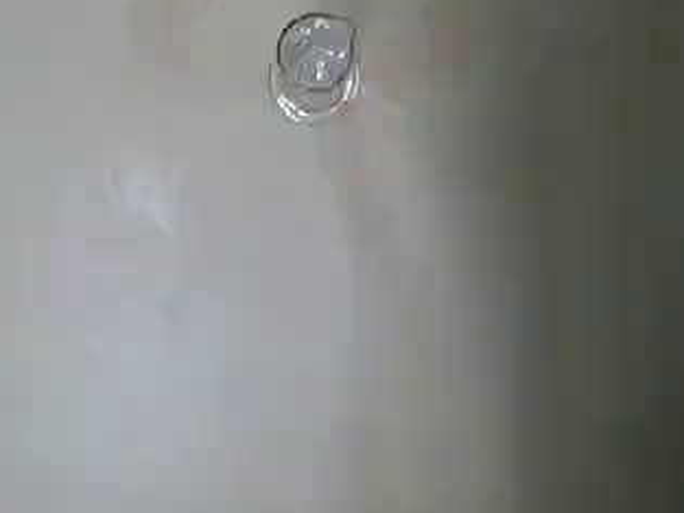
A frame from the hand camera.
Input: I'm checking: pixel (77, 335) further than 320mm from the camera?
A. No
B. Yes
Output: B
Input: Tell me the distance between pixel (409, 363) and the cylinder near (313, 70).
A. 214mm
B. 35mm
C. 117mm
D. 64mm
Output: A
Input: Depth estimate for the cylinder near (313, 70), please.
A. 181mm
B. 578mm
C. 323mm
D. 1033mm
Output: B
Input: Estimate how far from the lens pixel (130, 339) is.
A. 601mm
B. 306mm
Output: A
Input: Where along the depth axis is pixel (304, 426), counting from the camera?
A. 297mm
B. 143mm
C. 618mm
Output: C
Input: Tell me the distance between the camera and pixel (339, 507).
A. 443mm
B. 629mm
C. 893mm
Output: B
